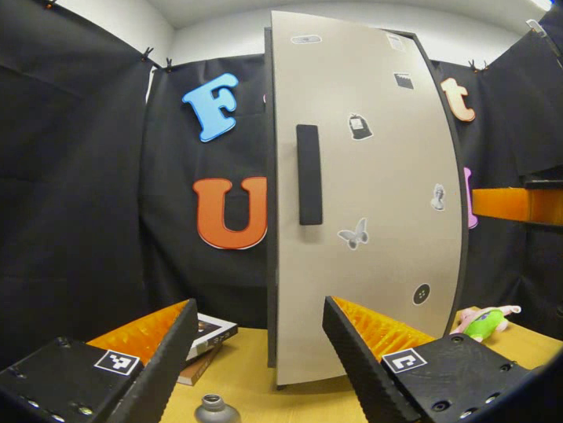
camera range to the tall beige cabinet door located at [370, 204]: 38.3 centimeters
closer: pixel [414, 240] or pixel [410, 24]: pixel [414, 240]
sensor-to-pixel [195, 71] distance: 102.3 centimeters
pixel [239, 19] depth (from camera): 152.6 centimeters
